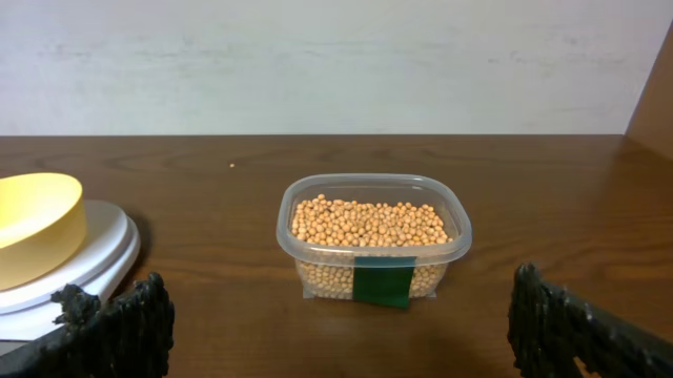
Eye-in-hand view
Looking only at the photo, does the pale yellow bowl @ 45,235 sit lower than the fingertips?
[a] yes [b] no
[b]
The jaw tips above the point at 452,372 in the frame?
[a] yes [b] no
[a]
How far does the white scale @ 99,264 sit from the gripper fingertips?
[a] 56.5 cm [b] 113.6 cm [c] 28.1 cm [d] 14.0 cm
[c]
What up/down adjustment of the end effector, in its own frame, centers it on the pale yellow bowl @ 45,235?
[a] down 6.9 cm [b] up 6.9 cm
[a]
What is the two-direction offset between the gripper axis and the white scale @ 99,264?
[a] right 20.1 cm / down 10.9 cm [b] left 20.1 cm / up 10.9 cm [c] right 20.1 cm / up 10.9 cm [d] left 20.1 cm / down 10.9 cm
[d]
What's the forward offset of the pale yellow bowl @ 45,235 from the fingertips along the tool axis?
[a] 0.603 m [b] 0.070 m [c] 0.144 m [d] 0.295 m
[c]
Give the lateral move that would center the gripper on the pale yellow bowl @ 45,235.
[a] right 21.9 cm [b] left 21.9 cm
[b]
